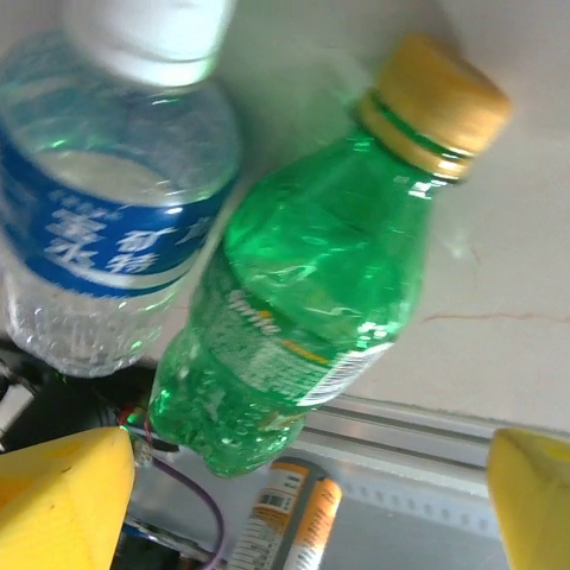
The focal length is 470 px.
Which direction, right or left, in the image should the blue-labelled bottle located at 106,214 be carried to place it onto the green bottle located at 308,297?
right
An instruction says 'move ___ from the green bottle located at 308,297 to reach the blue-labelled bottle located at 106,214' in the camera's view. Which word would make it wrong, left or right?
right
